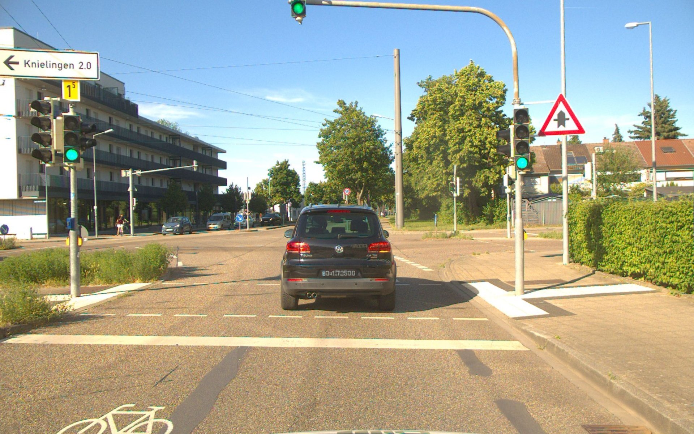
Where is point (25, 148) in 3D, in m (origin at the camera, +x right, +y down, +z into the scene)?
(-27.22, -5.12, 48.55)

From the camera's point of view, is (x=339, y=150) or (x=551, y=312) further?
(x=339, y=150)

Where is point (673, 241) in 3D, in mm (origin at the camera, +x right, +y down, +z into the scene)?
(5553, 469, 10093)

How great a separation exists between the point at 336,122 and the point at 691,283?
52.2 m

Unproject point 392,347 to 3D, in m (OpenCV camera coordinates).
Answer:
(0.47, 1.48, 6.77)

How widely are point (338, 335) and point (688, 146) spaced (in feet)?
221

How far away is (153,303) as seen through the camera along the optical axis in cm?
990

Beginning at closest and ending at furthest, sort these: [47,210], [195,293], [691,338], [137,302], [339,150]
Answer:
[691,338] < [137,302] < [195,293] < [47,210] < [339,150]

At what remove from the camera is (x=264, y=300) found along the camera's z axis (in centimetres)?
1035

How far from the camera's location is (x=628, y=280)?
38.2ft

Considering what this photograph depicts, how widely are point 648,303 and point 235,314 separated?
6.35m

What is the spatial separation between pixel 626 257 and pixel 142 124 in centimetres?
6699

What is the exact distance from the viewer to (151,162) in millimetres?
75375

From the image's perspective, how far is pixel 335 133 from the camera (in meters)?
60.4

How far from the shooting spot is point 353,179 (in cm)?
5840

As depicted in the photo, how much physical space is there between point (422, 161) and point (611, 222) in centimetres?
3103

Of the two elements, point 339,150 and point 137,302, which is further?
point 339,150

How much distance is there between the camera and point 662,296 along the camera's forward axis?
9611mm

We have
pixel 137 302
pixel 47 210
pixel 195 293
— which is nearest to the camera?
pixel 137 302

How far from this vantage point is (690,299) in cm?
915

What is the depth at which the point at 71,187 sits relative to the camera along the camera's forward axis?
55.8 m

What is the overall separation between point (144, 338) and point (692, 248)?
840 centimetres

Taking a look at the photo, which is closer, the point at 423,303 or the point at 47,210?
the point at 423,303
